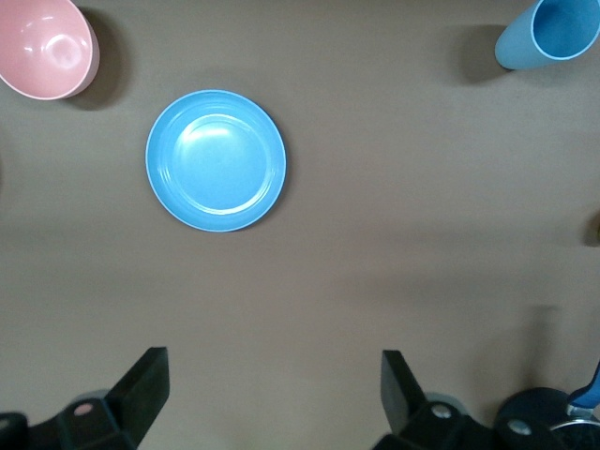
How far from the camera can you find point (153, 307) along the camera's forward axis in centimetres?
58.0

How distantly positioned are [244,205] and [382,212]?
208 mm

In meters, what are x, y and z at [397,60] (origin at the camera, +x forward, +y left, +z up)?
(0.507, -0.134, 0.234)

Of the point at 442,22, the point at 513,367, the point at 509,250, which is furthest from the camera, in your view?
the point at 513,367

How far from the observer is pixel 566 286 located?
567 millimetres

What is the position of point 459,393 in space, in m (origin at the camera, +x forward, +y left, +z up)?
(0.603, -0.264, -0.280)

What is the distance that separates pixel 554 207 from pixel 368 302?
31.5cm

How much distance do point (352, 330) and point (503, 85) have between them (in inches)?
16.87

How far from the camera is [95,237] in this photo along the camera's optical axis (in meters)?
0.560

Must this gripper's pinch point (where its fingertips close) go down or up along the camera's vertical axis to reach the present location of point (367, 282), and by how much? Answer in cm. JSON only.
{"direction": "down", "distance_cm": 2.8}

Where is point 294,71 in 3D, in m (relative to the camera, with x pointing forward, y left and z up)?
(0.512, 0.011, 0.219)

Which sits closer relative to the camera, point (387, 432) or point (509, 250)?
point (509, 250)

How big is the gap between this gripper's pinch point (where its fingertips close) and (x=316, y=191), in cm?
39.7

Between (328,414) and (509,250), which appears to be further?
(328,414)

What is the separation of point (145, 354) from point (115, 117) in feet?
1.601

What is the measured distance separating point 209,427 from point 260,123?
516mm

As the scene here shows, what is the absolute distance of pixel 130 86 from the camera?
0.518m

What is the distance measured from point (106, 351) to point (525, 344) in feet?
2.259

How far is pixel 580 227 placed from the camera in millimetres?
549

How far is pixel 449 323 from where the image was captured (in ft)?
1.903

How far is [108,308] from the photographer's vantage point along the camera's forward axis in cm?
58.2

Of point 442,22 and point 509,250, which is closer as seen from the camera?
point 442,22

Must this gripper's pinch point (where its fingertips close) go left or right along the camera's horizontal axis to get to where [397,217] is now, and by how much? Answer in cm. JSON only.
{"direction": "right", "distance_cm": 15.5}

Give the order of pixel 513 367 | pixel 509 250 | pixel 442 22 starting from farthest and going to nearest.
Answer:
pixel 513 367 → pixel 509 250 → pixel 442 22

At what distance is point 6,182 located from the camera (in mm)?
545

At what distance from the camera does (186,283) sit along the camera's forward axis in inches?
22.53

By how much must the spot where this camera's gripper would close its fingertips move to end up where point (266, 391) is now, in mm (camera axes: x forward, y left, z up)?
(443, 49, -217)
